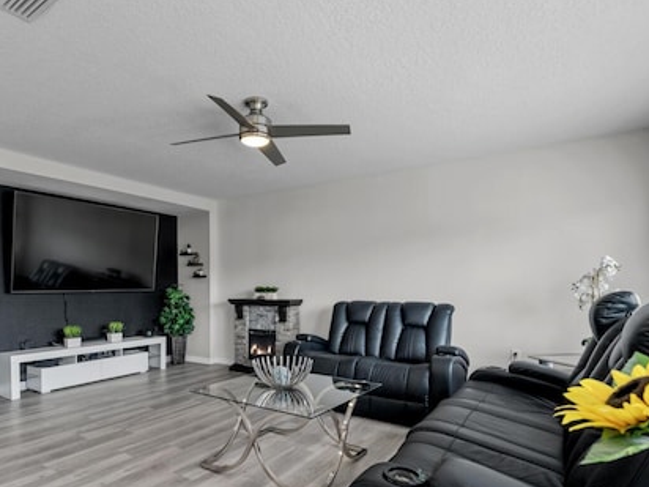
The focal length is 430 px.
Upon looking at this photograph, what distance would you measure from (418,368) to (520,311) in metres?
1.34

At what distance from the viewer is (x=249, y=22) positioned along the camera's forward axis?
7.00ft

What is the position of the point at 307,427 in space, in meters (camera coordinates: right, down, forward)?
(-0.15, 1.50, 3.36)

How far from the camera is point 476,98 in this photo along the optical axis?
3211mm

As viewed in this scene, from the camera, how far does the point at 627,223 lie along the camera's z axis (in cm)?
410

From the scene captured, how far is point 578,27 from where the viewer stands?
2.44 meters

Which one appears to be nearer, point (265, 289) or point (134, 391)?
point (134, 391)

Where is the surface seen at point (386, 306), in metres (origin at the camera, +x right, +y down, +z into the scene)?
(0.61, 0.67, 4.54)

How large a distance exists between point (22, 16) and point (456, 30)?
212 centimetres

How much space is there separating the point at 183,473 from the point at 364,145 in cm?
308

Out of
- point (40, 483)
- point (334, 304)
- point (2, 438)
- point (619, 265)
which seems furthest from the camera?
point (334, 304)

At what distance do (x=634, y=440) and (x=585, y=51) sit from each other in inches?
106

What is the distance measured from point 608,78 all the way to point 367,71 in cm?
154

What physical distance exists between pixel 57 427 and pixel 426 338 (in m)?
3.37

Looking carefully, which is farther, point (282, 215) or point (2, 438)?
point (282, 215)

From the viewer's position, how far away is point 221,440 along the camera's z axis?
3.00 m

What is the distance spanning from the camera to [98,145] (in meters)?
3.66

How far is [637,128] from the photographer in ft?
13.3

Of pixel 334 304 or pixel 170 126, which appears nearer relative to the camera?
pixel 170 126

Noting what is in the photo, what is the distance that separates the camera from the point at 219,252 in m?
6.24

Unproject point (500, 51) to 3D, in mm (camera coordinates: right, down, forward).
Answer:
(933, -1042, 2598)

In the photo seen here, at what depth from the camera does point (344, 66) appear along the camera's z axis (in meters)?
2.64

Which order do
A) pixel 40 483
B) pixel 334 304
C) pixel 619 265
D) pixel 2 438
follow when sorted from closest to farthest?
1. pixel 40 483
2. pixel 2 438
3. pixel 619 265
4. pixel 334 304
